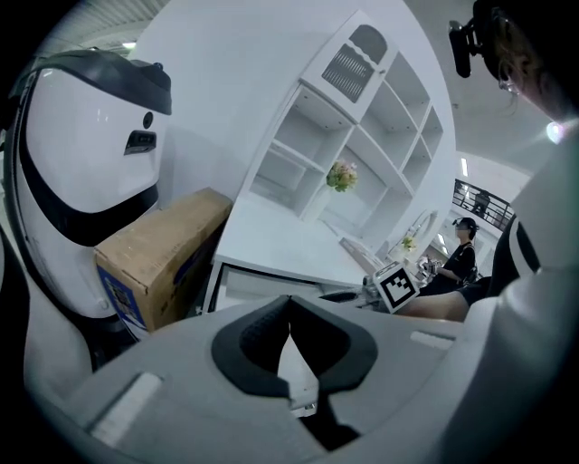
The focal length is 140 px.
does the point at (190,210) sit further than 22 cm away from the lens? Yes
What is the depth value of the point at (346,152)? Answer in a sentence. That's 78.5 cm.
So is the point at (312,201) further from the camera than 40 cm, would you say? Yes
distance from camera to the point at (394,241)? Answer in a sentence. The point at (394,241) sits about 138.8 cm away.
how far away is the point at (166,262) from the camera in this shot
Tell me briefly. About 22.5 cm.
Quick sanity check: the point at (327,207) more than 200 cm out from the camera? No
